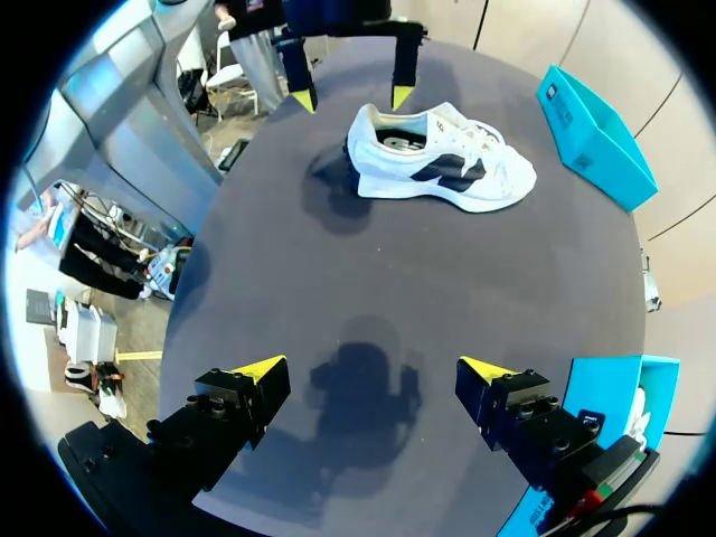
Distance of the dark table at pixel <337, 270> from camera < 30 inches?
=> yes
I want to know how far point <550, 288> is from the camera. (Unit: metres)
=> 0.286
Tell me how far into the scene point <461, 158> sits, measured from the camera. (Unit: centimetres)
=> 24.4
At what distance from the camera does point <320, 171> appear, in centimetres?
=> 33.5
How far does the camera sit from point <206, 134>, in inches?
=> 55.7
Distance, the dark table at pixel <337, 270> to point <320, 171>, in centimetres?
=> 16.4
